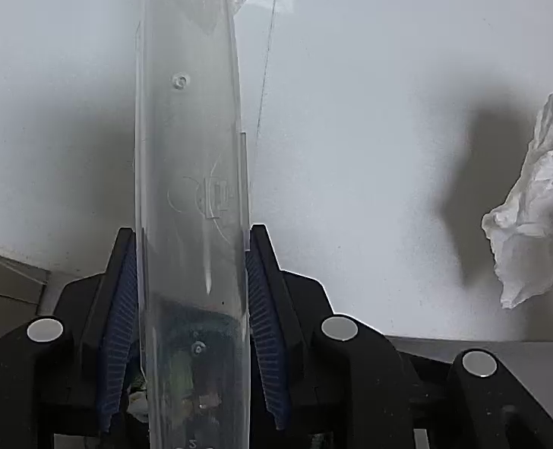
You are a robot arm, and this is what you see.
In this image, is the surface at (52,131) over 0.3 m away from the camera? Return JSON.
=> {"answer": false}
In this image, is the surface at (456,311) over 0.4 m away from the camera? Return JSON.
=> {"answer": false}
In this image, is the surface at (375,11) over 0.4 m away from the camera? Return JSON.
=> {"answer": false}
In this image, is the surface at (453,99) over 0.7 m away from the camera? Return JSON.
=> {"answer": false}
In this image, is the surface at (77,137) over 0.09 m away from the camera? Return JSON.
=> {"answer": true}
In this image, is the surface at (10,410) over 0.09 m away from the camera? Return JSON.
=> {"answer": false}
